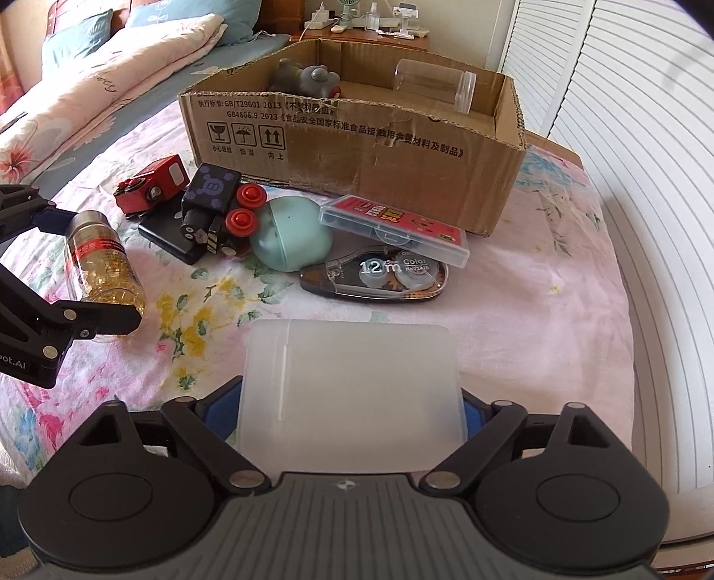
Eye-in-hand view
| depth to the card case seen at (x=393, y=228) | 7 inches |
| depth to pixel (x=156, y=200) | 8 inches |
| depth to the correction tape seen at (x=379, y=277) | 7 inches |
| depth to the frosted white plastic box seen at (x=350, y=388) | 4 inches |
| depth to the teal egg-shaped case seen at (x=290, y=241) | 7 inches |
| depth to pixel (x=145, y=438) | 3 inches |
